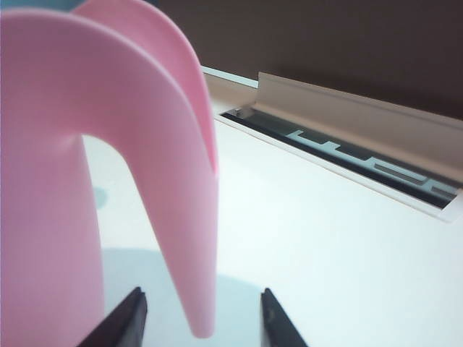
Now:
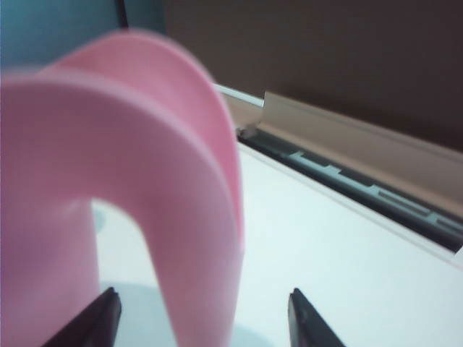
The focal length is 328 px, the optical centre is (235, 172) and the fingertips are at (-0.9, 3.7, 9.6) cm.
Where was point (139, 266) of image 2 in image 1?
[140, 233]
